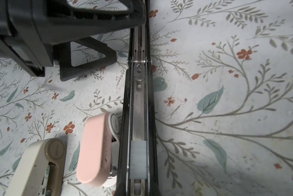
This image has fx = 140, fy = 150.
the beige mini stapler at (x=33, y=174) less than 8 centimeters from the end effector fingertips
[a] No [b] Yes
[a]
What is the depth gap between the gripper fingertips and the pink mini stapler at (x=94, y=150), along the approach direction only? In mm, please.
25 millimeters
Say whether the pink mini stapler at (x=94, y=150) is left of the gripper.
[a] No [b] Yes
[b]
